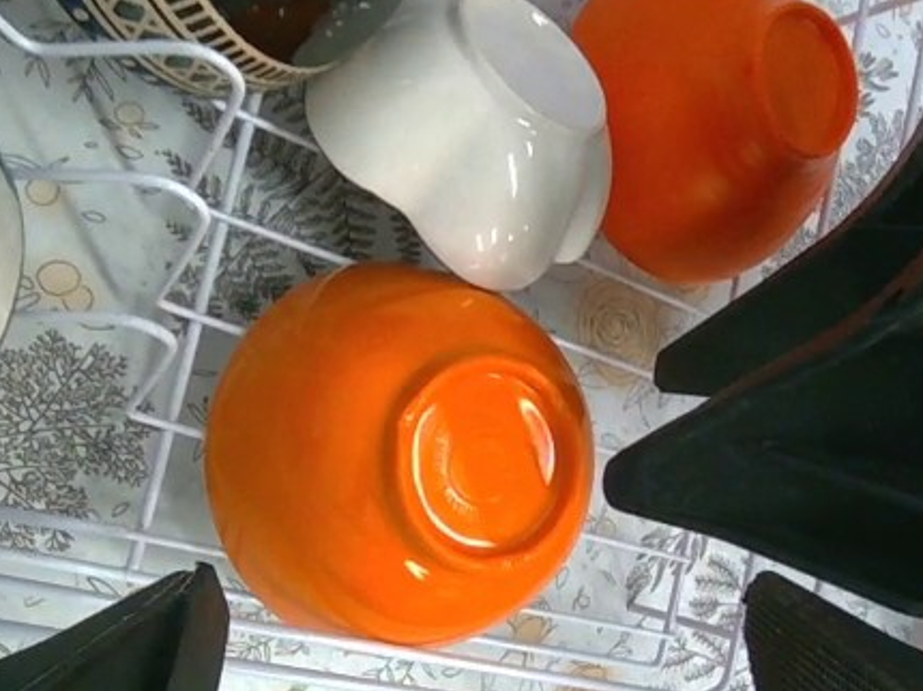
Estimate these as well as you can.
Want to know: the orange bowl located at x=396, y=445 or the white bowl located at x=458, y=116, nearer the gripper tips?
orange bowl

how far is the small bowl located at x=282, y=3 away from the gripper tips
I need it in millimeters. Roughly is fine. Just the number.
131

